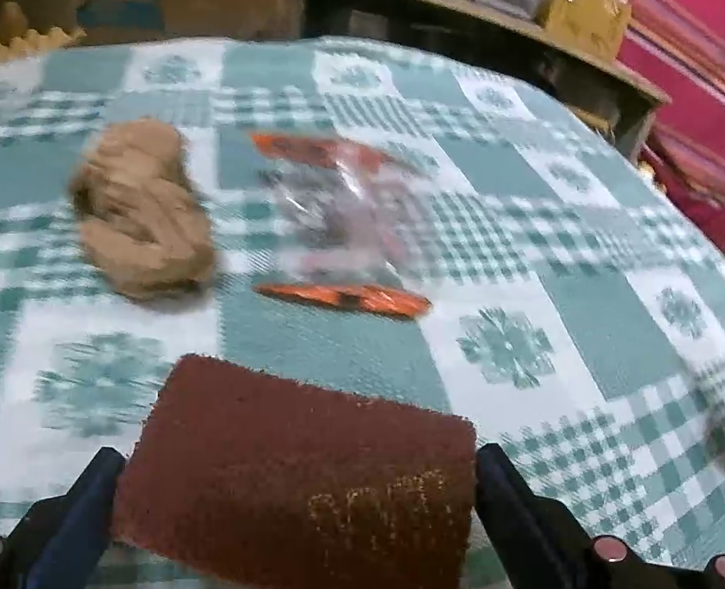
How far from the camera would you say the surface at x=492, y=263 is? ~23.8 cm
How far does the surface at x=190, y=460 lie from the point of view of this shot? ~10.0 cm
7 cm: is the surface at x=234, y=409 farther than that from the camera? Yes
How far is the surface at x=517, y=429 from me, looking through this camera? ~16.6 cm
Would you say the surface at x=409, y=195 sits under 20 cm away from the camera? No
